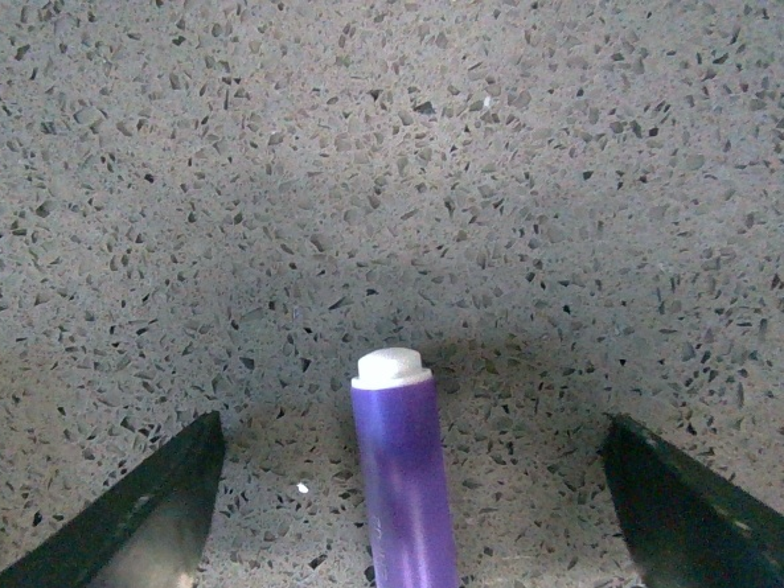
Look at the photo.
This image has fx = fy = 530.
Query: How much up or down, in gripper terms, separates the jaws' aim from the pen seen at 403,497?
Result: 0.3 centimetres down
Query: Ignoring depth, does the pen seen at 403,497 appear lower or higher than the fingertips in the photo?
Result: lower
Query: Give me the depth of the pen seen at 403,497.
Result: ~9.2 centimetres
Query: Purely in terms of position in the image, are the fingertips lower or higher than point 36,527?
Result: higher
